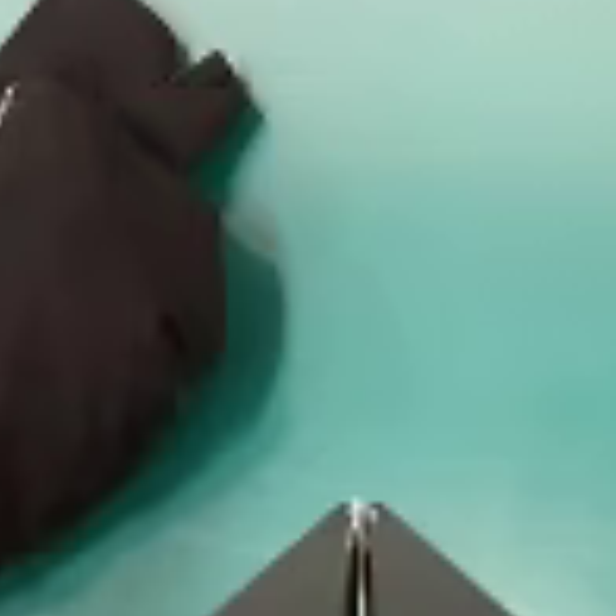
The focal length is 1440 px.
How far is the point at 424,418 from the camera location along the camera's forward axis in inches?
20.35

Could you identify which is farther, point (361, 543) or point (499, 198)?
point (499, 198)

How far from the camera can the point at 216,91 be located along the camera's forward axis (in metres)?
0.60

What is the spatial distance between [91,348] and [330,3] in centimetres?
20.0

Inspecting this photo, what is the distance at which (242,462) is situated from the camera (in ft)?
1.77

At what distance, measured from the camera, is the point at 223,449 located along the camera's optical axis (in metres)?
0.55

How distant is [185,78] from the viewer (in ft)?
2.02

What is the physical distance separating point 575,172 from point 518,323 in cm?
6.2

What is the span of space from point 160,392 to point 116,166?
9.0 centimetres

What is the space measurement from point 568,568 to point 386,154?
7.28 inches

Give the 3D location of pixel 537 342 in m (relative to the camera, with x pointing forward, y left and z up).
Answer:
(0.511, -0.081, -0.012)

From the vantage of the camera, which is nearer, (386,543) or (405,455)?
(386,543)

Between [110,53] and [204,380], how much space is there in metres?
0.18

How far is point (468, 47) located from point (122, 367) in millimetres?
194

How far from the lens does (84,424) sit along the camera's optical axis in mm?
510

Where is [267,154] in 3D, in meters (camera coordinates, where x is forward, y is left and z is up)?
(0.597, 0.017, 0.064)

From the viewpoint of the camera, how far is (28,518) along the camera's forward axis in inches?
20.52

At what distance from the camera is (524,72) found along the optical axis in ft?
1.84

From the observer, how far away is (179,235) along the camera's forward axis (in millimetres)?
530

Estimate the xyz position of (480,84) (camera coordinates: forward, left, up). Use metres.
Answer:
(0.568, -0.068, 0.088)

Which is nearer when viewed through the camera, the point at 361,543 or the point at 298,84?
the point at 361,543
